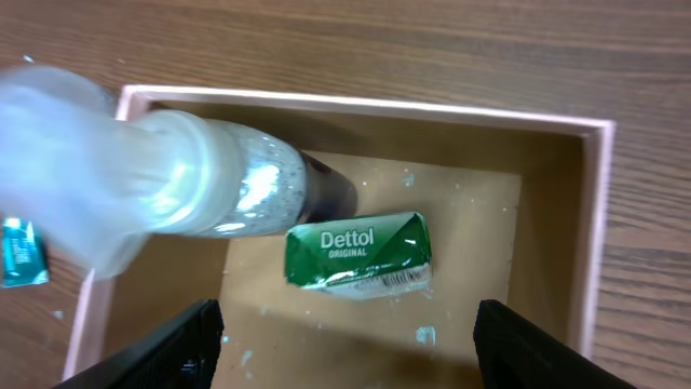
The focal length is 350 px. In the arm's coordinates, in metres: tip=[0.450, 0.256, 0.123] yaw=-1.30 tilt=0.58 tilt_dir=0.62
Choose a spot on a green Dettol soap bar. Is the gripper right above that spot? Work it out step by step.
Green Dettol soap bar: at (358, 258)
Where the gripper would land: (368, 293)
Gap right in the image ≈ -0.003 m
Gap up in the image ≈ 0.014 m
Image right, in the arm's axes = (cos(yaw), sin(yaw)) = (cos(-1.30), sin(-1.30)) = (0.267, -0.964)
Image up, in the arm's axes = (-sin(yaw), cos(yaw)) = (0.964, 0.267)
Move = gap right × image right + gap up × image up = -0.003 × (0.267, -0.964) + 0.014 × (0.964, 0.267) = (0.013, 0.007) m
New position = tip + move = (0.450, 0.256) + (0.013, 0.007) = (0.463, 0.263) m
Distance to move = √(0.013² + 0.007²) = 0.015 m
Lined up (within 0.02 m)? 0.015 < 0.02, so yes
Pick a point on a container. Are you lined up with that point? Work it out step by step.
Container: at (504, 242)
Where the gripper would land: (368, 293)
Gap right in the image ≈ 0.068 m
Gap up in the image ≈ 0.018 m
Image right, in the arm's axes = (cos(yaw), sin(yaw)) = (cos(-1.30), sin(-1.30)) = (0.267, -0.964)
Image up, in the arm's axes = (-sin(yaw), cos(yaw)) = (0.964, 0.267)
Move = gap right × image right + gap up × image up = 0.068 × (0.267, -0.964) + 0.018 × (0.964, 0.267) = (0.036, -0.061) m
New position = tip + move = (0.450, 0.256) + (0.036, -0.061) = (0.486, 0.195) m
Distance to move = √(0.036² + (-0.061)²) = 0.071 m
Lined up (within 0.02 m)? 0.071 ≥ 0.02, so no
